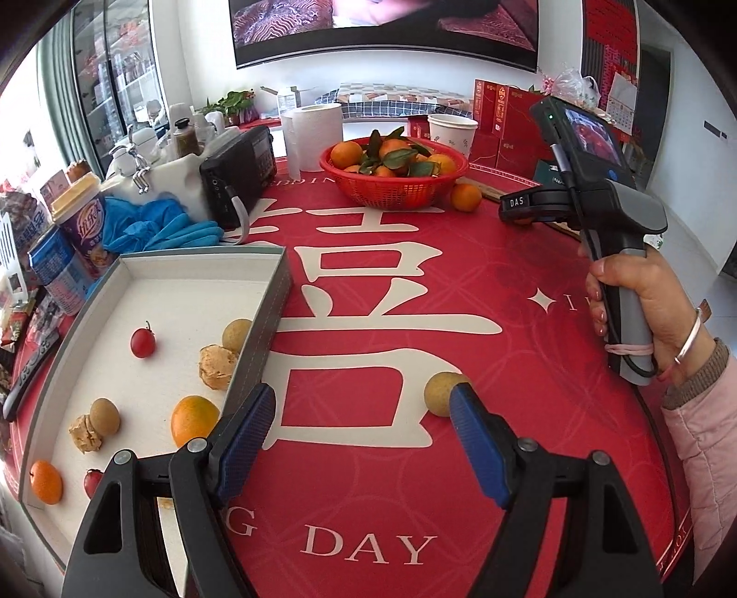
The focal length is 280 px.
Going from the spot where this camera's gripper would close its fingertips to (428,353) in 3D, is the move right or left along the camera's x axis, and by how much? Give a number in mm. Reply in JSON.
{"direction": "right", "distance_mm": 43}

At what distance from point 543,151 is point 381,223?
52.78 inches

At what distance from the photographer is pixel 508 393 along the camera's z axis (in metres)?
0.152

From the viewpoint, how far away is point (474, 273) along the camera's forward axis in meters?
0.219

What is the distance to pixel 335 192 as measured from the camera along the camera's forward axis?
12.67 inches

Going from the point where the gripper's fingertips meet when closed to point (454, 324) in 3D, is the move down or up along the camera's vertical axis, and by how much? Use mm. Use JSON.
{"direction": "up", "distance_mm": 28}

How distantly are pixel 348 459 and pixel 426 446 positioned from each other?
4.2 cm

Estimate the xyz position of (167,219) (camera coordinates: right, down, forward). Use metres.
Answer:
(-0.211, -0.104, 0.243)

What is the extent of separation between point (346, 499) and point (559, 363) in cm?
16.3

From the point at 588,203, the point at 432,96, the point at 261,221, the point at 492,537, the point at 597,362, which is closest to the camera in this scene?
the point at 492,537

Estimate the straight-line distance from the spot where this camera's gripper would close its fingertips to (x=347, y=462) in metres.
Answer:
0.043

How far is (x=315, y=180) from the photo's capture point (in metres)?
0.351

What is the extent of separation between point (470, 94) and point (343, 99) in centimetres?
82.6

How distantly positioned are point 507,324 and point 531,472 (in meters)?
0.145

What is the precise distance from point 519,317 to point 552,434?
0.091 meters

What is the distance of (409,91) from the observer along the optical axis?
1170 millimetres

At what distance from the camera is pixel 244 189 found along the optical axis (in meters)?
0.279

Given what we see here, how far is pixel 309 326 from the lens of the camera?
192 millimetres

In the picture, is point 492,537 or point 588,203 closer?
point 492,537

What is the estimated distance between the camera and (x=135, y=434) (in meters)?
0.132

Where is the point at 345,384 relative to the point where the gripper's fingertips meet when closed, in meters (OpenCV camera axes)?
(-0.009, 0.006, 0.032)

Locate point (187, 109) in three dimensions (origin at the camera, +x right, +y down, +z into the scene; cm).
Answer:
(-19.0, -22.3, 20.3)

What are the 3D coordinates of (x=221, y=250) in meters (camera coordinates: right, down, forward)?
(-0.112, -0.051, 0.204)

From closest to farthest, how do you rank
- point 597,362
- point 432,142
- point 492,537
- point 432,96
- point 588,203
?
point 492,537 → point 588,203 → point 597,362 → point 432,142 → point 432,96

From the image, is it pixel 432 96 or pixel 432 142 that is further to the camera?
pixel 432 96

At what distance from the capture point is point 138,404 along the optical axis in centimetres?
14.7

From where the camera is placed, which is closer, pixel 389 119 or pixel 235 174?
pixel 235 174
